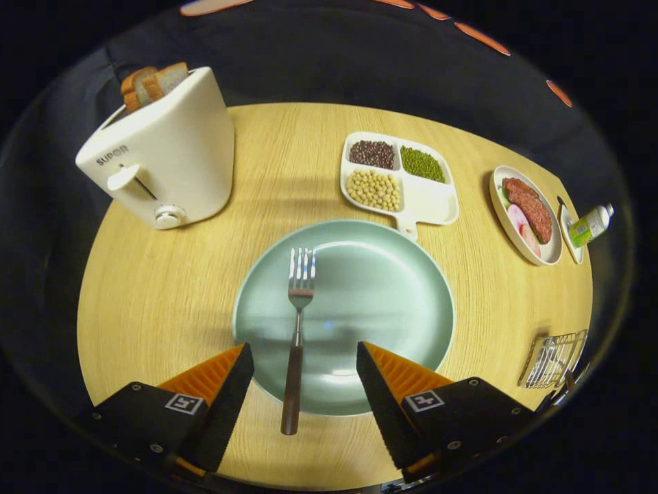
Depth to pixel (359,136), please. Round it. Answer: 31 centimetres
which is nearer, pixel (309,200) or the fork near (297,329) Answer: The fork near (297,329)
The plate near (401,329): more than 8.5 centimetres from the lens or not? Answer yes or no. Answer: Yes
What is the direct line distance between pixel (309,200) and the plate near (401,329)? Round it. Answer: 20 centimetres
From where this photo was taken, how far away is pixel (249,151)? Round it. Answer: 30 centimetres
